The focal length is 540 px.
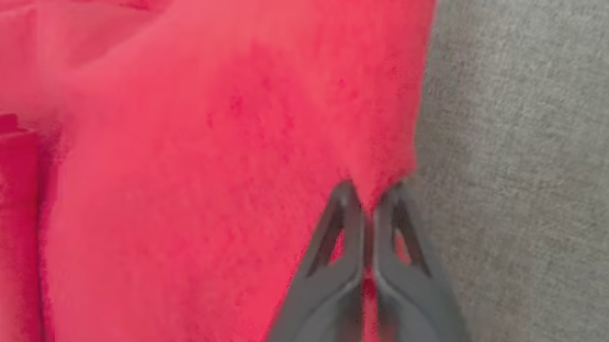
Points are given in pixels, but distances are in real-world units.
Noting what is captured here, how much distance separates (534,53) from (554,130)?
0.022 meters

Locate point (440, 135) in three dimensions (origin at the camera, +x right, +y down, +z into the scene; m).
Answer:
(0.038, -0.010, 0.148)

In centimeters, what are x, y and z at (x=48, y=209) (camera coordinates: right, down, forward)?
(-8.9, 1.3, 20.7)

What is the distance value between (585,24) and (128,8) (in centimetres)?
15.3

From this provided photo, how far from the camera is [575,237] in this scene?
0.128 meters

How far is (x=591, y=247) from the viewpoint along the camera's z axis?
0.125m

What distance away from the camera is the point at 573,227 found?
12.8 centimetres

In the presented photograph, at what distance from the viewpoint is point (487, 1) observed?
146 millimetres

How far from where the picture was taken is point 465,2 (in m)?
0.149

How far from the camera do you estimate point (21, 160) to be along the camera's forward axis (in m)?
0.207

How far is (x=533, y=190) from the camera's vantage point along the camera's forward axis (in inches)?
5.27

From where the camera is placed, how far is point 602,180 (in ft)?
0.412

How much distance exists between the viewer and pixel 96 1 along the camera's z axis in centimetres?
20.8

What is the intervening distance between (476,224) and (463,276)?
0.047ft

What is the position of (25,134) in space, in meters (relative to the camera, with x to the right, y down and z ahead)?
(-0.098, -0.014, 0.209)
